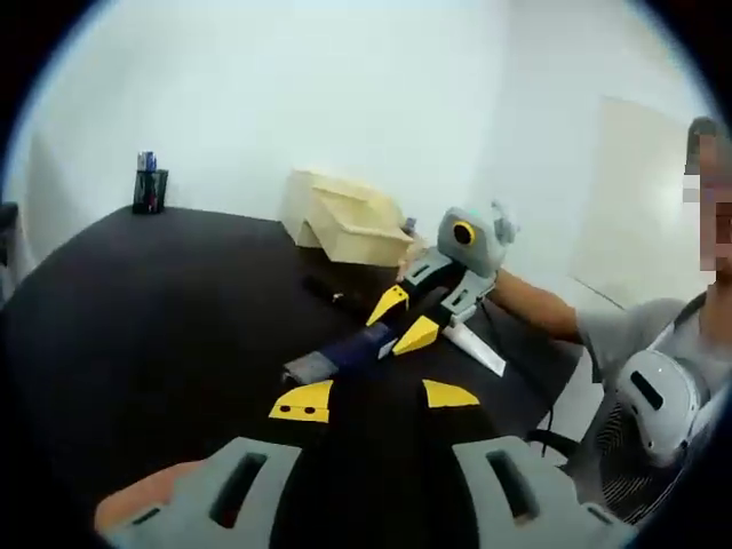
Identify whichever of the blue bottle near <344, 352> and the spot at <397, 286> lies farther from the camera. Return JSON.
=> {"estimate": "spot at <397, 286>"}
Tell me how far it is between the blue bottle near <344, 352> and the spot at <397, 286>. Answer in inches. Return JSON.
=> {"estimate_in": 4.4}
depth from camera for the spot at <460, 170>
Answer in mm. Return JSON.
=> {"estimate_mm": 888}
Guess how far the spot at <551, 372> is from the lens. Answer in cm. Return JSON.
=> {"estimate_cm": 28.1}
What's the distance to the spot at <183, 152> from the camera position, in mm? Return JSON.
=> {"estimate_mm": 410}
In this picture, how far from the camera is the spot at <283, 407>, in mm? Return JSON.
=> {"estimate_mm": 77}
